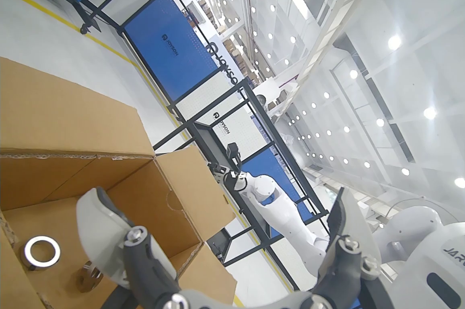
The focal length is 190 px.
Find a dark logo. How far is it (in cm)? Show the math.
Location: (169, 43)
Edge pixels: (162, 34), (176, 55)
Size in the image = sqrt((176 - 162)^2 + (55 - 34)^2) = 25 px
True size: about 38.9 cm
Depth = focal length * true size / size in the image = 190 * 38.9 / 25 = 295.6 cm
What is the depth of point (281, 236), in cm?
104.4
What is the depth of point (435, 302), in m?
0.268
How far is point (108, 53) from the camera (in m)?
2.183
